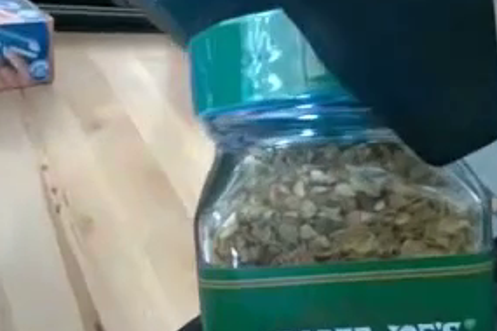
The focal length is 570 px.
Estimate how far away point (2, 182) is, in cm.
39.2
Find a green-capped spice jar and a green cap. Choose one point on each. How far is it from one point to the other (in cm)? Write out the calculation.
Green-capped spice jar: pixel (346, 232), depth ≈ 7.6 cm
Green cap: pixel (253, 60), depth ≈ 7.6 cm
Offset in the image plane ≈ 2.6 cm
Depth offset = 7.6 - 7.6 = 0.0 cm
Total distance = sqrt(offset in the image plane^2 + depth offset^2) = sqrt(2.6^2 + 0.0^2) = 2.6 cm
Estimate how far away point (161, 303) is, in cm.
34.8
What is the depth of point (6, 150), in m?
0.419
